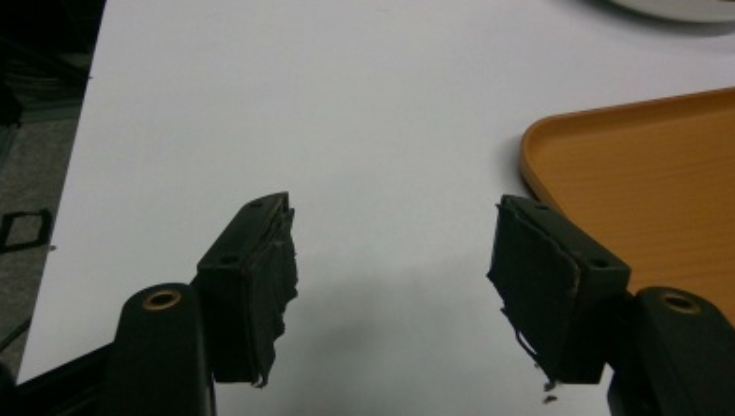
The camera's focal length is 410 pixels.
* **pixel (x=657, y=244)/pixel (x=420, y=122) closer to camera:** Pixel (x=657, y=244).
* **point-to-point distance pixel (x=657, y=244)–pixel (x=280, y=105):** 19.8 cm.
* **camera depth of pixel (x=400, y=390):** 13.7 cm.
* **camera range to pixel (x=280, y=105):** 23.1 cm.
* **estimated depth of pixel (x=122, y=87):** 23.4 cm.
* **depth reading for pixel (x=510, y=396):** 13.9 cm.
